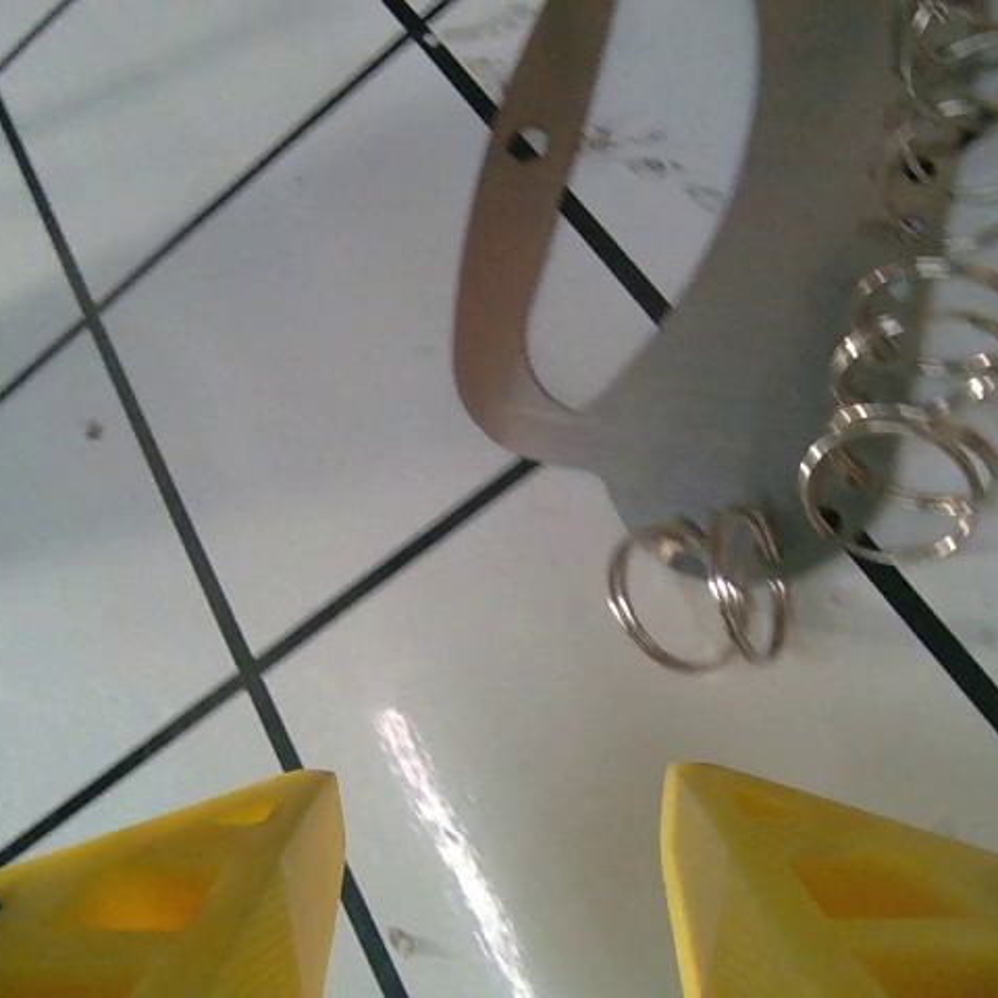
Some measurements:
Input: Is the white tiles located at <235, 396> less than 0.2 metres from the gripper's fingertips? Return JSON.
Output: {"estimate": true}
